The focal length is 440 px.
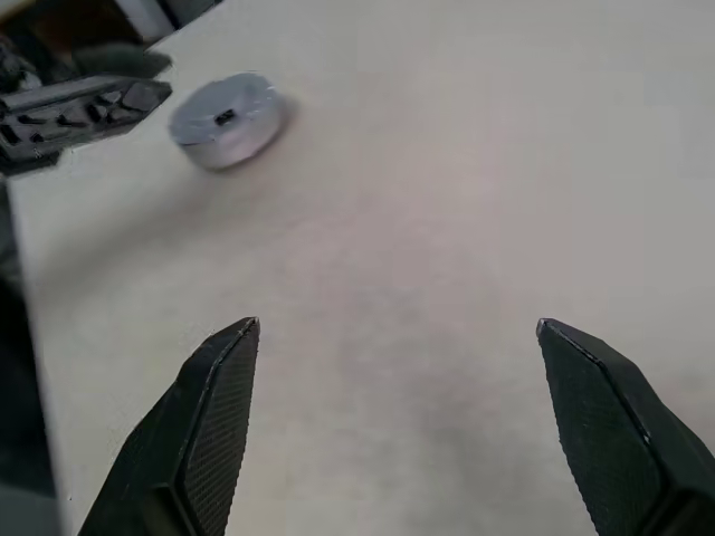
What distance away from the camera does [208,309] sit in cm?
25.0

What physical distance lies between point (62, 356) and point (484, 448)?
0.819 feet

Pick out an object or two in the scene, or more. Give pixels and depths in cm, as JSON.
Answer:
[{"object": "closed round metal housing", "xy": [227, 118], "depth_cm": 33.5}]

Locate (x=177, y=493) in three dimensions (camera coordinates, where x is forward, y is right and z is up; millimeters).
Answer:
(61, -25, -31)

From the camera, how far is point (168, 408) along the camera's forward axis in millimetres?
71

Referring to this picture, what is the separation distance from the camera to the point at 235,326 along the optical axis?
0.099m

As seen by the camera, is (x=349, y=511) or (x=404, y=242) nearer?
(x=349, y=511)

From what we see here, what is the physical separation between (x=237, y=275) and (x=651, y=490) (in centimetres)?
23.0

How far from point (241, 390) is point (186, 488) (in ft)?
0.094

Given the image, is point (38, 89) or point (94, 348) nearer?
point (38, 89)

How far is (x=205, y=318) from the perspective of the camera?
0.246m

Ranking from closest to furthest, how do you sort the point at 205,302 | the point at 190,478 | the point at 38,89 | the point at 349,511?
1. the point at 190,478
2. the point at 349,511
3. the point at 38,89
4. the point at 205,302

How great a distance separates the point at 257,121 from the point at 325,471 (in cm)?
25.9

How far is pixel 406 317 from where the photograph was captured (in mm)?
203

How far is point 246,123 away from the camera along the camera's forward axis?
0.329 meters

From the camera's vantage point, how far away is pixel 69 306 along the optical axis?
29.5 centimetres

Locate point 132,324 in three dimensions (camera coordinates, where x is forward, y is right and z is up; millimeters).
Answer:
(263, -134, -33)

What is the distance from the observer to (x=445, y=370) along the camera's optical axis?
0.177 m
